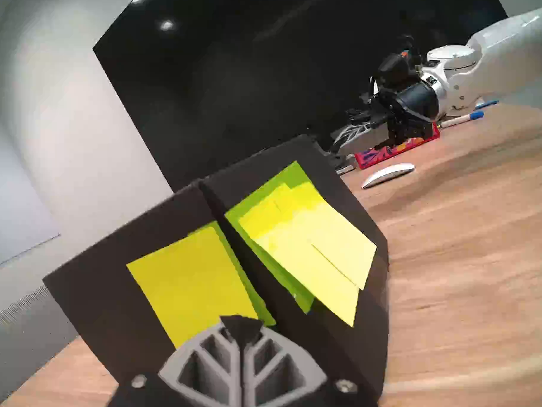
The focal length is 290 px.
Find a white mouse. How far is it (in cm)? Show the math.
Position in the image: (388, 175)
Endpoints: (362, 183), (413, 164)
Apparent size = sqrt((413 - 362)^2 + (183 - 164)^2) = 54 px
Real size ≈ 10.5 cm
Depth = focal length * real size / apparent size = 290 * 10.5 / 54 = 56.4 cm
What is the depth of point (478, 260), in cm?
21.7
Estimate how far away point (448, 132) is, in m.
0.70
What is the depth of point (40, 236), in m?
2.23
